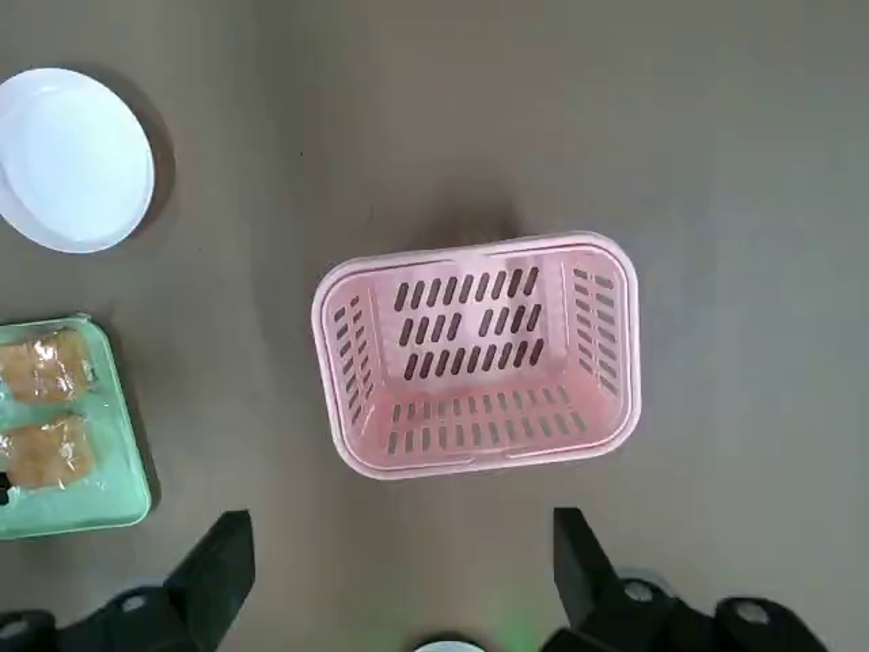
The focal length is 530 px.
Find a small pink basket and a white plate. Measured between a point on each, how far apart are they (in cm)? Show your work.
Small pink basket: pixel (471, 359), depth ≈ 61.2 cm
White plate: pixel (76, 159), depth ≈ 56.0 cm
Difference in the image plane ≈ 47.9 cm
Depth difference = 61.2 − 56.0 = 5.2 cm
Distance = √(difference in the image plane² + depth difference²) = √(47.9² + 5.2²) = 48.2 cm
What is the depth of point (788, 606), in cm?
67.9
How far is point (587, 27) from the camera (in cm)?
52.8
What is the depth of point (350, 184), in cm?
56.6
